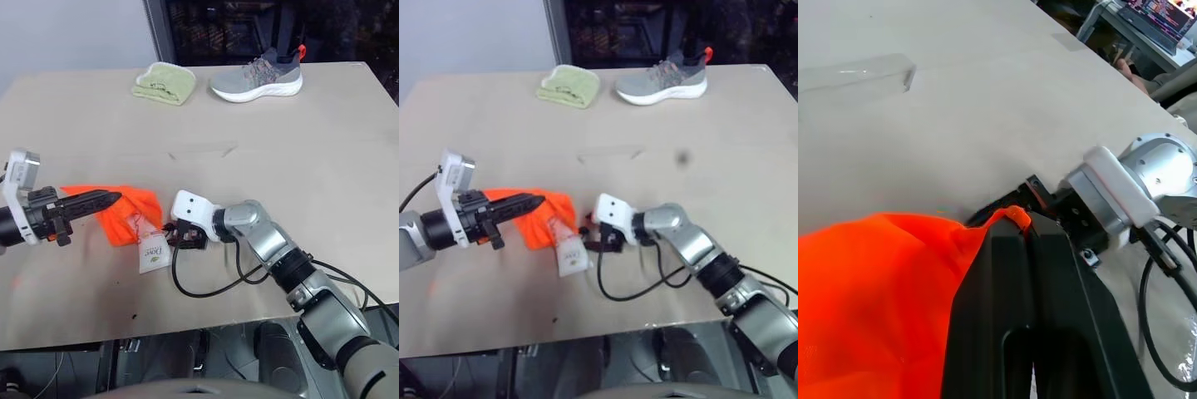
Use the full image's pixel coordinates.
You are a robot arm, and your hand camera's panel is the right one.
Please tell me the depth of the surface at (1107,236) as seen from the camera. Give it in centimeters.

20.9 centimeters

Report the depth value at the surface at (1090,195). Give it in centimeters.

20.2 centimeters

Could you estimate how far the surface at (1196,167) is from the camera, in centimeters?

24.7 centimeters

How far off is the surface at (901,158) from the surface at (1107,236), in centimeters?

16.7 centimeters

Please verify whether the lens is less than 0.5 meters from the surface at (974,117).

yes

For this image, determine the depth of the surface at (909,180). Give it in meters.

0.253 meters

